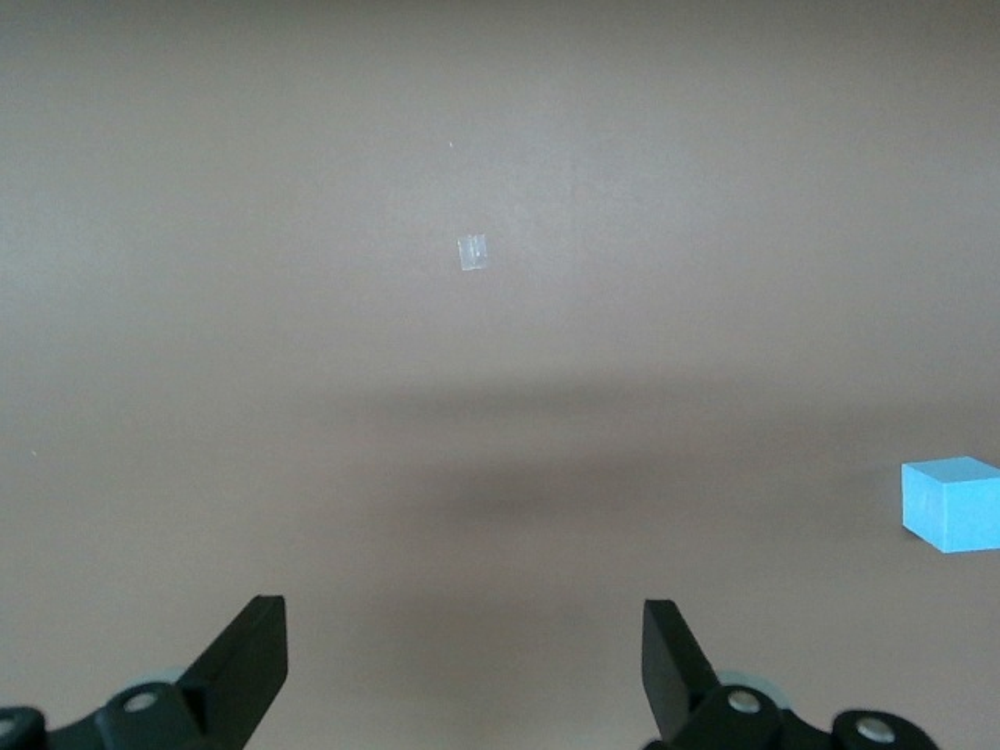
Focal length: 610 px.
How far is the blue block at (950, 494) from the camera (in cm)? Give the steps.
Actual span ≈ 8.2 cm
Opposite edges: (950, 458), (950, 552)
Apparent span = 552 − 458 = 94 px
Depth = focal length × actual span ÷ apparent span = 610 × 8.2 ÷ 94 = 53.2 cm
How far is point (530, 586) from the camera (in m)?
0.582
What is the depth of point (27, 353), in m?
0.570
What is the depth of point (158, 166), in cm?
53.2
